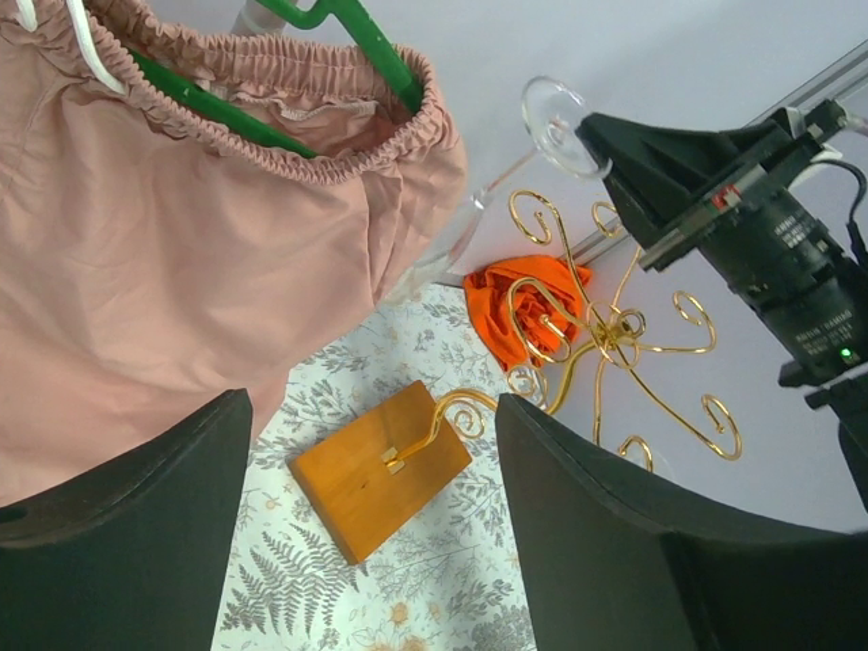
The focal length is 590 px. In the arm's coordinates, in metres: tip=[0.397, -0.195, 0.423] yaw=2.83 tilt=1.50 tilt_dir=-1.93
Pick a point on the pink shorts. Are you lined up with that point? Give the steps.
Pink shorts: pixel (87, 263)
Spot straight below the gripper: (66, 617)
Gap right in the image ≈ -0.073 m, after correcting for the viewing angle (in raw pixels, the point is right of the landing spot)
Gap up in the image ≈ 0.151 m
Image right, in the arm's axes = (cos(yaw), sin(yaw)) = (cos(2.83), sin(2.83)) = (-0.952, 0.307)
Image up, in the arm's axes = (-sin(yaw), cos(yaw)) = (-0.307, -0.952)
Move = gap right × image right + gap up × image up = -0.073 × (-0.952, 0.307) + 0.151 × (-0.307, -0.952) = (0.023, -0.166) m
Target = tip + move = (0.397, -0.195) + (0.023, -0.166) = (0.420, -0.361) m
Distance to move = √(0.023² + (-0.166)²) = 0.168 m
Lined up (within 0.02 m)? 0.168 ≥ 0.02, so no
